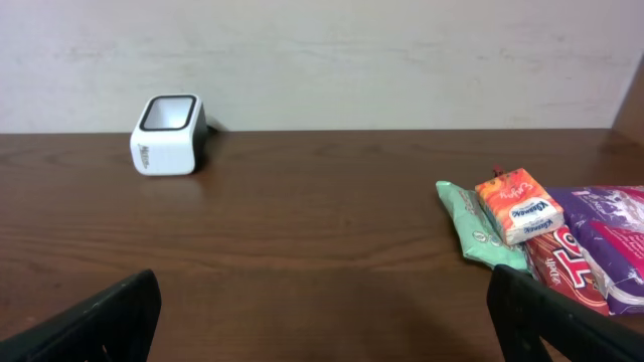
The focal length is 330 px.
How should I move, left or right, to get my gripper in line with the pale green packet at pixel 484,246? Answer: Right
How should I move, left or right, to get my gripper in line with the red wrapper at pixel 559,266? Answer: Right
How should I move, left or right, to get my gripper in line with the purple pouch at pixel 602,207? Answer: Right
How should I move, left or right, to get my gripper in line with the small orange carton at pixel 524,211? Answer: Right
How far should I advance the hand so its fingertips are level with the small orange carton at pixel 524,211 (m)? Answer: Approximately 0.196 m
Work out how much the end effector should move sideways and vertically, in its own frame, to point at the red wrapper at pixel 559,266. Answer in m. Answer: Right 0.208 m and down 0.114 m
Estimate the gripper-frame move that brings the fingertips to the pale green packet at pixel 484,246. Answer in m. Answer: Right 0.157 m, down 0.117 m and forward 0.186 m
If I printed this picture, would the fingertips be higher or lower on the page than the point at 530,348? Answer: Higher
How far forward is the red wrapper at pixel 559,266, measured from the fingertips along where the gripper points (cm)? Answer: Approximately 15.3 cm
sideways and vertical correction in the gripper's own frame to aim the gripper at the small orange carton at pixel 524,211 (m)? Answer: Right 0.193 m and down 0.084 m
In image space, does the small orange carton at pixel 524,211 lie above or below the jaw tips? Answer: Above
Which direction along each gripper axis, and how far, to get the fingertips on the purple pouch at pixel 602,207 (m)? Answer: Right 0.274 m, down 0.084 m and forward 0.205 m
